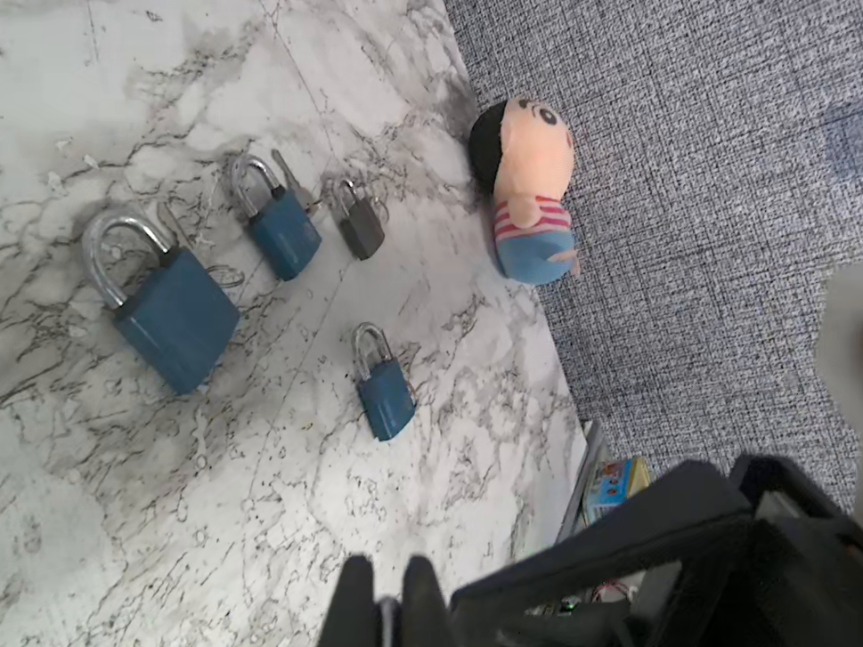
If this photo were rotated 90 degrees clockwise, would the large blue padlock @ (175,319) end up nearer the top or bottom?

top

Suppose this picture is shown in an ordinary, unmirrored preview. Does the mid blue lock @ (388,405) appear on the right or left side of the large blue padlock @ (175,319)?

right

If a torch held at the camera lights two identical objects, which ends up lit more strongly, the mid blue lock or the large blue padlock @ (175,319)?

the large blue padlock

